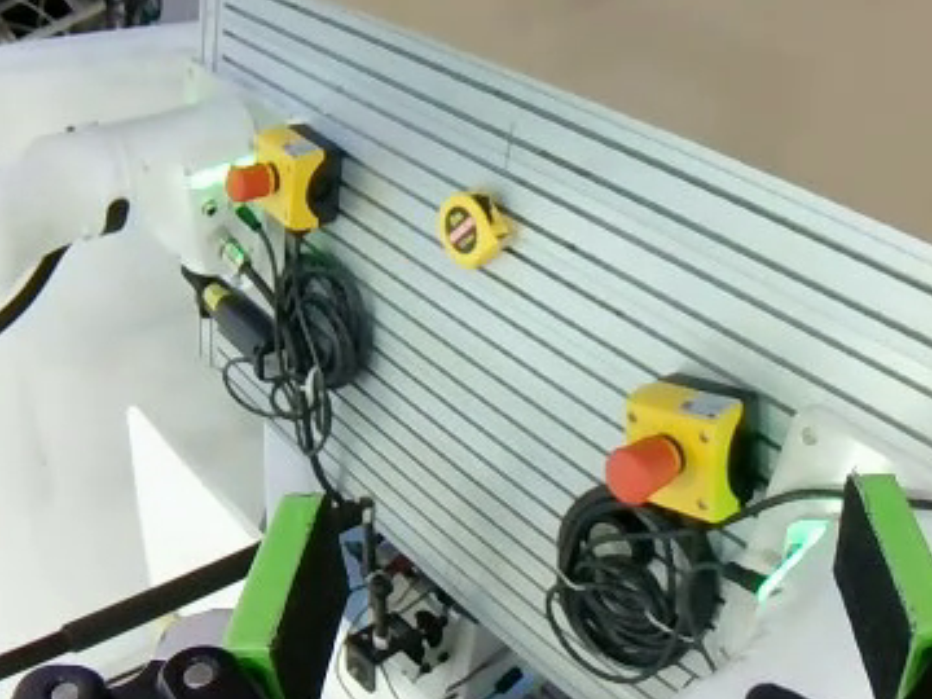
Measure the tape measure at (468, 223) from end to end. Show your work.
Actual size ≈ 6.1 cm
Endpoints: (451, 197), (491, 257)
Size in the image = √((491 − 451)² + (257 − 197)²) = 72 px
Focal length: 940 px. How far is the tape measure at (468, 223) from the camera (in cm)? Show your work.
Distance from the camera = focal length × actual size / size in the image = 940 × 6.1 / 72 = 79.6 cm
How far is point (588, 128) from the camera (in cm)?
67.4
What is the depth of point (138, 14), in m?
2.877
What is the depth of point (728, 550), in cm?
65.0
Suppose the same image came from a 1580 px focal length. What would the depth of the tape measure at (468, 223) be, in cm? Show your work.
Distance from the camera = focal length × actual size / size in the image = 1580 × 6.1 / 72 = 133.9 cm
